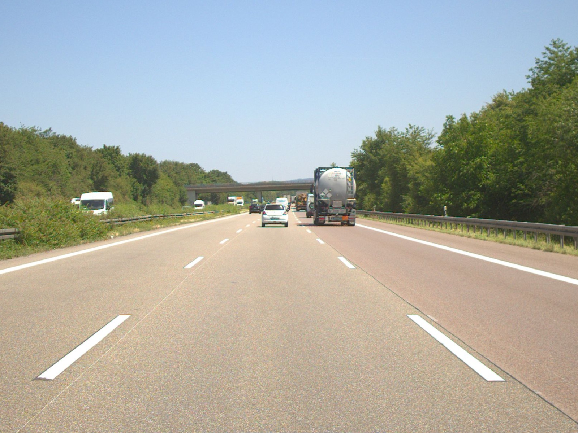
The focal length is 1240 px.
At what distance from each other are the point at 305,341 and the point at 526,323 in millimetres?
3516

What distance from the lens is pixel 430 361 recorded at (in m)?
11.8

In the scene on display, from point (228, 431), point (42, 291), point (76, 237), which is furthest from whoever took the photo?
point (76, 237)

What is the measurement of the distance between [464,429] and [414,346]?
15.0 feet

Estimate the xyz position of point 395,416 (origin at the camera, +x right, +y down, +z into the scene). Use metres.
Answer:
(0.75, 1.40, 8.72)

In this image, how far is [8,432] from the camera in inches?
319

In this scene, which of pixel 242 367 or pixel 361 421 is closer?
pixel 361 421

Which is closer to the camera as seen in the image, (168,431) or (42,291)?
(168,431)

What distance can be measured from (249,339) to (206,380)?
10.7ft

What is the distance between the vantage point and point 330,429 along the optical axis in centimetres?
828

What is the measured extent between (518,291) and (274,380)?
11.3 m

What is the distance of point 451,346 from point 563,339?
62.1 inches

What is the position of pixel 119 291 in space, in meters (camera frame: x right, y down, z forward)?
(-2.82, 1.25, 20.61)

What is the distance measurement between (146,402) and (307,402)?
123 cm

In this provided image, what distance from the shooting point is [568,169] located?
6248cm

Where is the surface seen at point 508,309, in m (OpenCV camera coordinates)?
(3.13, 1.32, 17.68)

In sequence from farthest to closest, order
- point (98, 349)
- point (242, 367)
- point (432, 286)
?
point (432, 286) > point (98, 349) > point (242, 367)

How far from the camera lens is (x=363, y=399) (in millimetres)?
9575

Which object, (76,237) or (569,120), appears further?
(569,120)

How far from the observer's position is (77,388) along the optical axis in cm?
1002

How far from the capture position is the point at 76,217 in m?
44.4

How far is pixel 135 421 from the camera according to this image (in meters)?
8.52

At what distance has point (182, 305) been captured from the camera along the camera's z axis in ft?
59.1
